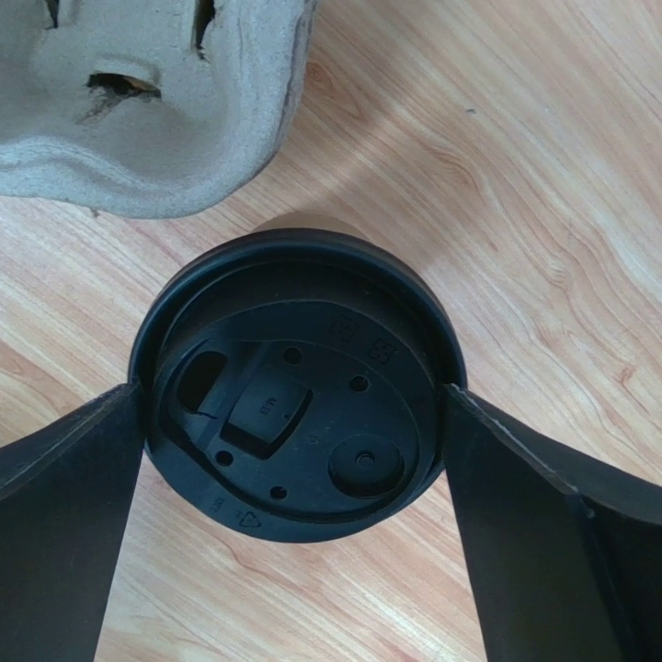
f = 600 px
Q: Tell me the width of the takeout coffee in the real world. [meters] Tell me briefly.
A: Looks like 0.079 m.
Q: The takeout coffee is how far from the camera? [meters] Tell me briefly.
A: The takeout coffee sits about 0.137 m away.
